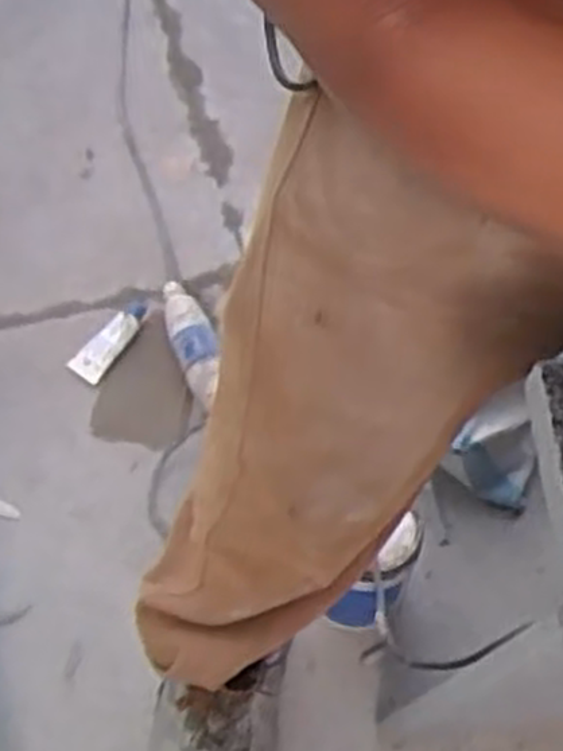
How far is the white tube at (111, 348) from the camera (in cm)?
126.7
